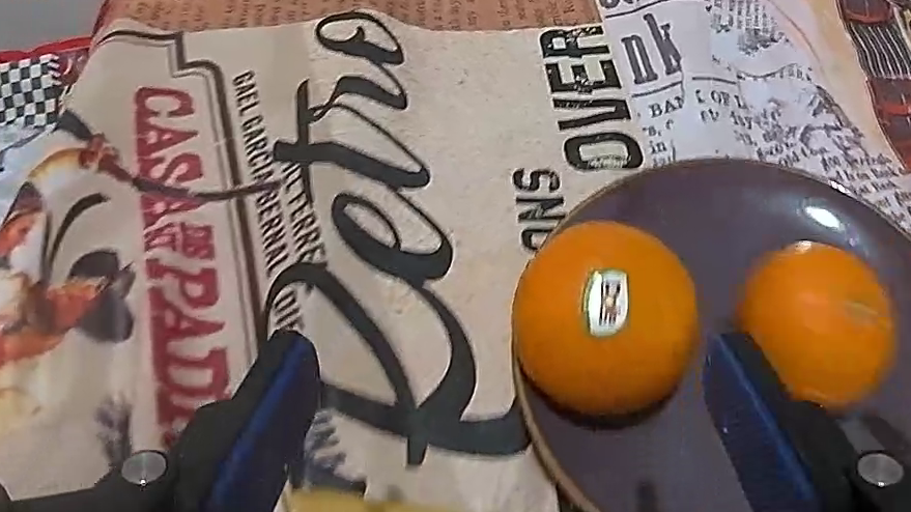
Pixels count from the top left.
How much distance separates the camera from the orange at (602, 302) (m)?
0.192 m

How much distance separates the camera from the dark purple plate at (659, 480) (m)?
0.203 m

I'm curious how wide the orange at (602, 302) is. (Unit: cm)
6.2 cm

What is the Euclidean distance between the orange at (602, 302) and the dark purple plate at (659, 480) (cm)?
7.4 cm

